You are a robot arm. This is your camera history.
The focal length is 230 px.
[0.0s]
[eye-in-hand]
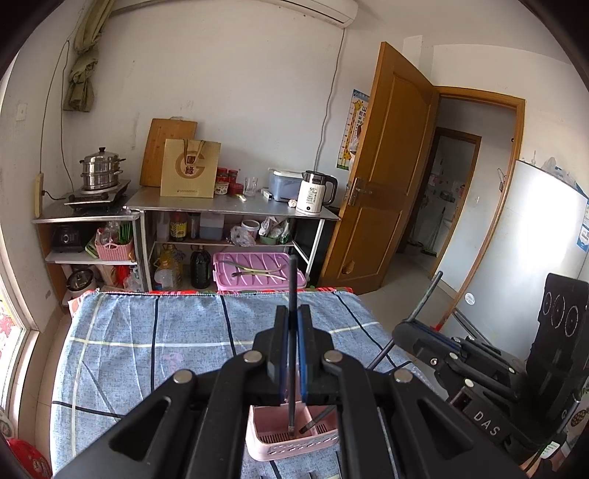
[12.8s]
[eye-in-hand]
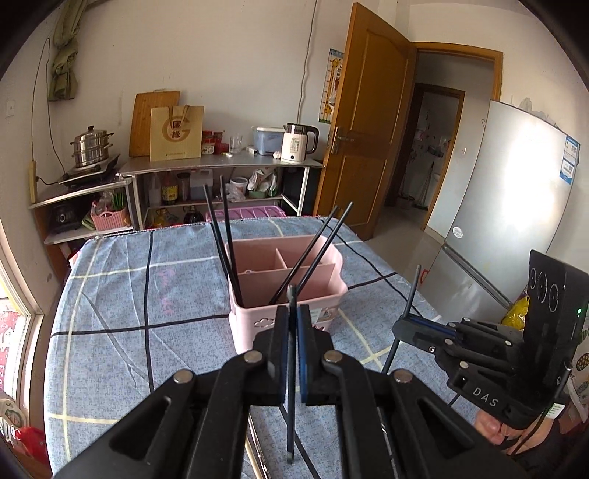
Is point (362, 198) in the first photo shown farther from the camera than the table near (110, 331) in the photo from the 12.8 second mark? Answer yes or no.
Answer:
yes
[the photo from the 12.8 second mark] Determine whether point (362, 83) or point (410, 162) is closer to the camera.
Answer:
point (362, 83)
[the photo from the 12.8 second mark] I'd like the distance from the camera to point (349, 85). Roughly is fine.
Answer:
1.1 m
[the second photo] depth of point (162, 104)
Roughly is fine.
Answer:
1.0 m
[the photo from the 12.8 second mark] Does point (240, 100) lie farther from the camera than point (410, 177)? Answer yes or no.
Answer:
no
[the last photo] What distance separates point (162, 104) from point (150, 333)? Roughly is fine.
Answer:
1.4 m
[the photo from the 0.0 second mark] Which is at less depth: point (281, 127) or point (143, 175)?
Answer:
point (143, 175)
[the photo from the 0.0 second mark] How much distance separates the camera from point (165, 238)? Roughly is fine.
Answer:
1.3 m
